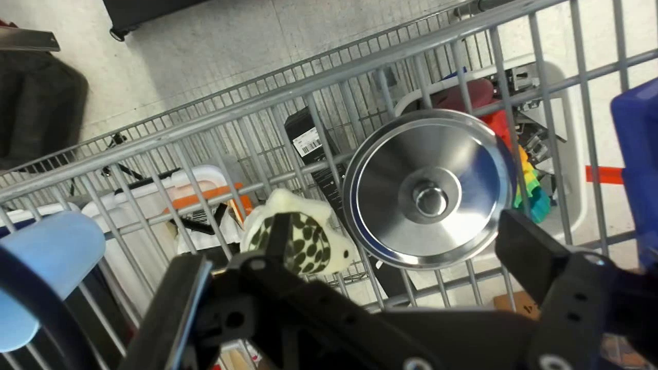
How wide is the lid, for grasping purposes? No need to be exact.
9 centimeters
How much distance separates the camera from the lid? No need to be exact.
21 centimeters
